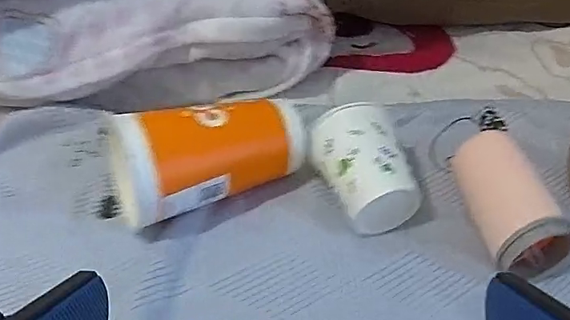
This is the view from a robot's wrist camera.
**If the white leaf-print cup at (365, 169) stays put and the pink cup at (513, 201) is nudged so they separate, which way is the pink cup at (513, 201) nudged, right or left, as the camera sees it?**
right

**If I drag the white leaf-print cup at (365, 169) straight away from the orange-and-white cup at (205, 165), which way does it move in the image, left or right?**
right

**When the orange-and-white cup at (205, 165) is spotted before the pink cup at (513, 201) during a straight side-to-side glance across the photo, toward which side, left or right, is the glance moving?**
right

